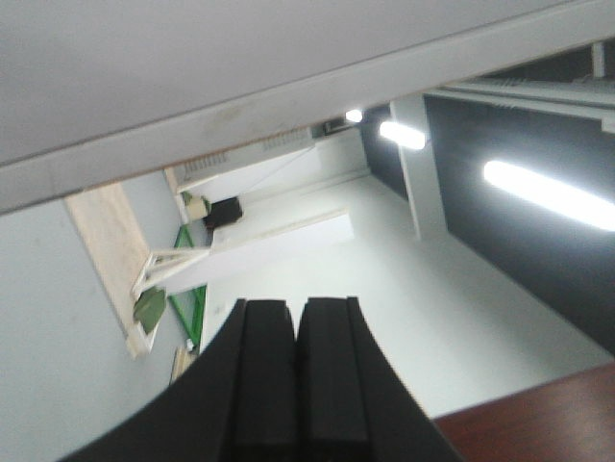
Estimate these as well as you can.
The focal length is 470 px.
From the viewpoint of this photo, the spot at pixel (x=25, y=273) is 156 centimeters away.
From the viewpoint of this photo, the spot at pixel (x=142, y=70) is 33 centimeters away.
From the viewpoint of this photo, the spot at pixel (x=202, y=404) is 8 centimeters away.
From the viewpoint of this photo, the spot at pixel (x=35, y=435) is 137 centimeters away.
